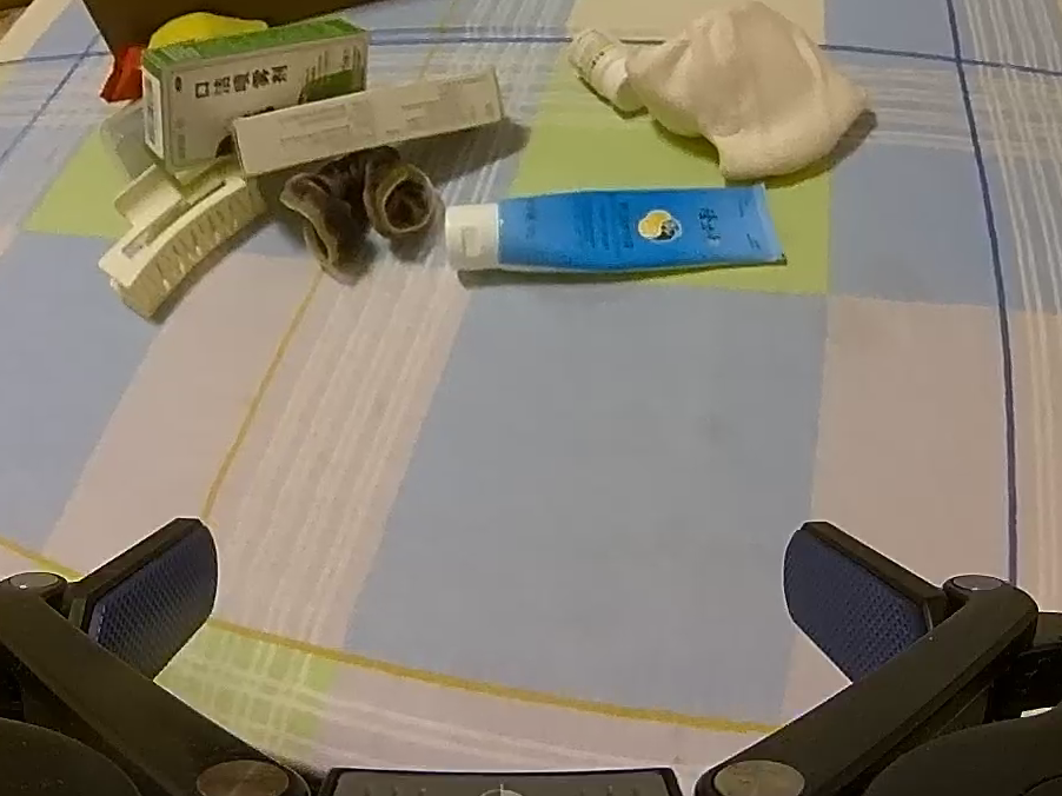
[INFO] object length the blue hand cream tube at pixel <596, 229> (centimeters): 14
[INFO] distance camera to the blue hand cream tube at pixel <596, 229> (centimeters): 37
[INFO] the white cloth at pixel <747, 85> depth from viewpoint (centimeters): 37
